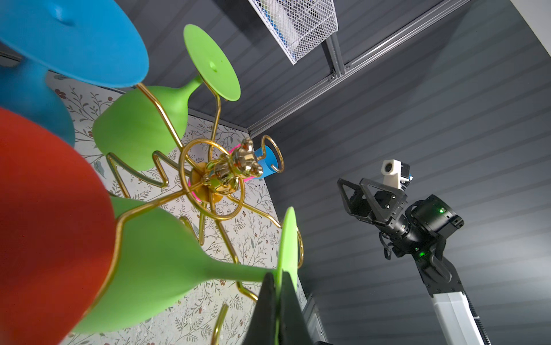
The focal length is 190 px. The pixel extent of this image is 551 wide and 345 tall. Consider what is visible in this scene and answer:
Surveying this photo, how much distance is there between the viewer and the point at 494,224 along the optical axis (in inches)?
22.60

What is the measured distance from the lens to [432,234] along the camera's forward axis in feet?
1.276

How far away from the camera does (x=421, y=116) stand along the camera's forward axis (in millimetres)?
656

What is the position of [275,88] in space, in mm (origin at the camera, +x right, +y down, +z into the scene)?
(-3, -292, 721)

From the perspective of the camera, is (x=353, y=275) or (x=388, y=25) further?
(x=353, y=275)

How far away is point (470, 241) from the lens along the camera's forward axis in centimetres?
59.7

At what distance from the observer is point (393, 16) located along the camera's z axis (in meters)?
0.597

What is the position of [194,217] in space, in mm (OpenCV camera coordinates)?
(-200, 103, 477)

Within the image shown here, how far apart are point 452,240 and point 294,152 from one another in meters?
0.611

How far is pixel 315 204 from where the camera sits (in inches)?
32.11

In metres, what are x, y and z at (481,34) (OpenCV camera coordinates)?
(0.633, -0.396, 0.592)

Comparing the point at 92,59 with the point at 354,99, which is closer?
the point at 92,59

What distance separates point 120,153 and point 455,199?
856 mm

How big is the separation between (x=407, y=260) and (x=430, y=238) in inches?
13.23

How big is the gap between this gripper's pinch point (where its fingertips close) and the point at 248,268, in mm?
23

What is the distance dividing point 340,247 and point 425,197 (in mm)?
341

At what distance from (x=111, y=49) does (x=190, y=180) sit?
0.279 feet

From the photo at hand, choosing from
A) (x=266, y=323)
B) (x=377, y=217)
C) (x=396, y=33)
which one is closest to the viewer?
(x=266, y=323)

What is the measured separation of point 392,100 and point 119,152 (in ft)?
2.612

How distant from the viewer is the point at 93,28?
0.102m

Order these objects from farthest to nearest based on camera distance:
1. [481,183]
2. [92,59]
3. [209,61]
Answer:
[481,183] > [209,61] > [92,59]

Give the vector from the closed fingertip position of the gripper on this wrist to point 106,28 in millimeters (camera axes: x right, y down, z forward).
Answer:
(-95, -127, 14)

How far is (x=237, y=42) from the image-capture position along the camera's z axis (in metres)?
0.483

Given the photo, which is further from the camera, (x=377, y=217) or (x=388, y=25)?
(x=388, y=25)

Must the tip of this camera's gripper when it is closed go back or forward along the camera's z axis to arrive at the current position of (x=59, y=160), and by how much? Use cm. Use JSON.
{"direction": "back", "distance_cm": 2.3}

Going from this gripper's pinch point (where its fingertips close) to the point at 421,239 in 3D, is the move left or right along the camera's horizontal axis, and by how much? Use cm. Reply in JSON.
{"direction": "right", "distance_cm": 30.7}

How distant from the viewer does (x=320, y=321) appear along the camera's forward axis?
795 millimetres
